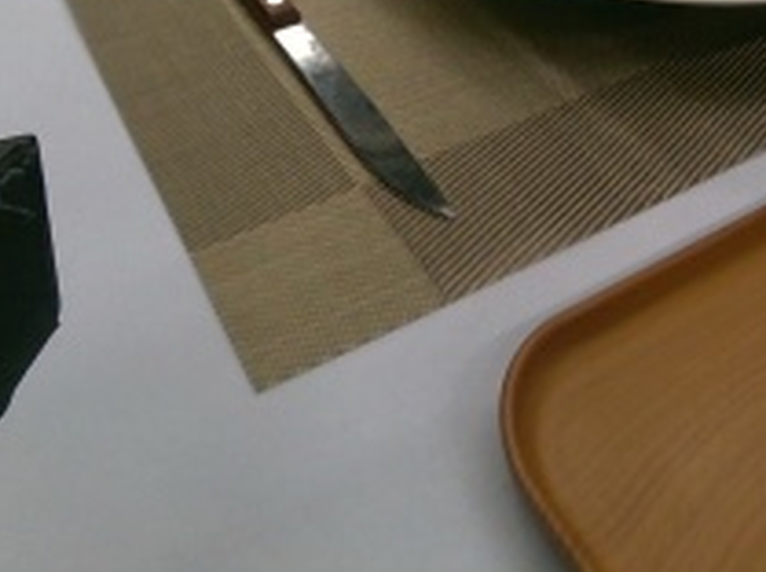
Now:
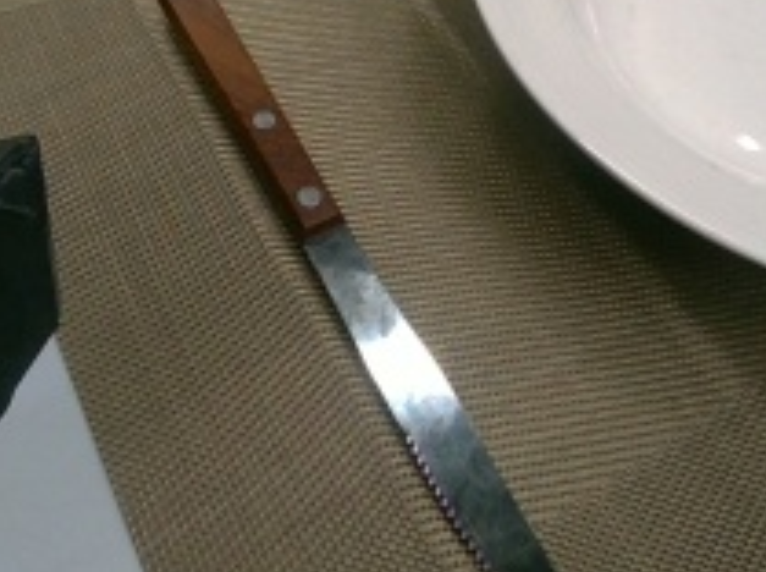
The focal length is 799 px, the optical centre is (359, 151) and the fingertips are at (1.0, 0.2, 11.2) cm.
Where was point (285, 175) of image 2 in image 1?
out of view
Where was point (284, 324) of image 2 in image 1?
[256, 74]
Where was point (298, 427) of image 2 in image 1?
[263, 119]
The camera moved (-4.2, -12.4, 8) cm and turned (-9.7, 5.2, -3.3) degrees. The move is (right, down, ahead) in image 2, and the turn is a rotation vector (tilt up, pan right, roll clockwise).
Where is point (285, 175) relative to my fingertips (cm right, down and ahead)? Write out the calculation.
Same point in image 1: out of view, so can't triangulate
Estimated depth ≈ 21.6 cm
Right of the camera = (x − centre x) × depth ÷ focal length = (285 − 359) × 21.6 ÷ 799 = -2.0 cm
Down from the camera = (y − centre y) × depth ÷ focal length = (175 − 151) × 21.6 ÷ 799 = 0.6 cm
From the fingertips = (right, down, depth) − fingertips = (-2.0, 0.6, 21.6) − (1.0, 0.2, 11.2) = (-3.0, 0.4, 10.4) cm
Between the fingers? no
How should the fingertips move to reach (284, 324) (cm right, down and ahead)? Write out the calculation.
Same point in image 1: (256, 74)
Lens distortion: small
With the camera's turn undone = (256, 74) rotated by (9.7, -5.2, 3.3) degrees = (185, -77)
Parallax in y = -77 − 324 = -401 px
Pixels from centre = -77 − 151 = -228 px
Depth = (focal length × move down − pixels from centre × move ahead) ÷ parallax = (799 × (-12.4) − (-228) × 8) ÷ (-401) = (-9907.6 − (-1824)) ÷ (-401) = -8083.6 ÷ (-401) = 20.2 cm
Right of the camera = (x − centre x) × depth ÷ focal length = (284 − 359) × 20.2 ÷ 799 = -1.9 cm
Down from the camera = (y − centre y) × depth ÷ focal length = (324 − 151) × 20.2 ÷ 799 = 4.4 cm
From the fingertips = (right, down, depth) − fingertips = (-1.9, 4.4, 20.2) − (1.0, 0.2, 11.2) = (-2.9, 4.2, 9.0) cm
Between the fingers? no
